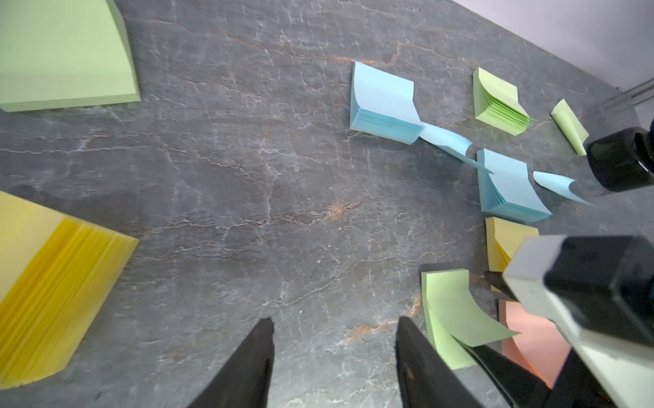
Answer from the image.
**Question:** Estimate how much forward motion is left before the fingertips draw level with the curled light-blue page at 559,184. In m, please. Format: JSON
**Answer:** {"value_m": 0.243}

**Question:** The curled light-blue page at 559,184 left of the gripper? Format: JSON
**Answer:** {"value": false}

